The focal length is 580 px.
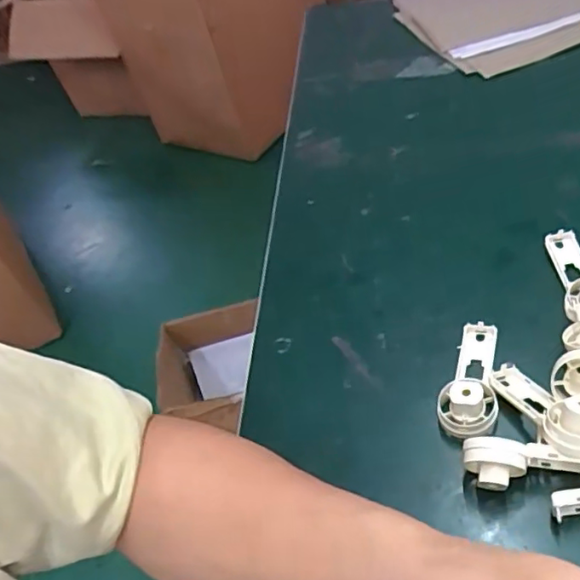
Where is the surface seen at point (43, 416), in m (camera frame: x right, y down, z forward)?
(-0.119, 0.066, 0.319)

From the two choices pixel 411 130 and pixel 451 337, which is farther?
pixel 411 130

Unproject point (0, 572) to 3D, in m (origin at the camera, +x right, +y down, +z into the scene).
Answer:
(-0.129, 0.132, 0.287)

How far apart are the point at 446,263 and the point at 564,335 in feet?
0.42

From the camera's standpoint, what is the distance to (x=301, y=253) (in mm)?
526

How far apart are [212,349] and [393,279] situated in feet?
2.55

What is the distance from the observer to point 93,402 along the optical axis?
0.34 m

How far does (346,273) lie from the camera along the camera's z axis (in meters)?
0.50

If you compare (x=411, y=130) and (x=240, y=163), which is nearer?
(x=411, y=130)

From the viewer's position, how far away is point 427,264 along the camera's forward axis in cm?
47.9

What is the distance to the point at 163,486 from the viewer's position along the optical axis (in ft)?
1.04

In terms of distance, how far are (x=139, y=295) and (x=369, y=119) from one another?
141.7cm

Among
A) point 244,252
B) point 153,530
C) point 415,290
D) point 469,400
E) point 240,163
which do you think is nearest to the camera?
point 153,530

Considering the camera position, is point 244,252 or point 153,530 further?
point 244,252

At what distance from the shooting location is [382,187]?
576 mm

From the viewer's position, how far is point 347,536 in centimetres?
23.6

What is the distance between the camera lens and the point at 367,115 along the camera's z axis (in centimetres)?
70.3

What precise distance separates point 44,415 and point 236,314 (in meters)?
0.86

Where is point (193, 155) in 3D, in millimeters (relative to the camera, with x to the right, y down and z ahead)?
(-312, -467, 2276)

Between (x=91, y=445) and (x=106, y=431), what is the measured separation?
12 mm

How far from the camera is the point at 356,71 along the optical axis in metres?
0.75

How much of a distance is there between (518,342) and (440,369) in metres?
0.06

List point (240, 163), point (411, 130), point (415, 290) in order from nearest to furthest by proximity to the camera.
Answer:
point (415, 290)
point (411, 130)
point (240, 163)
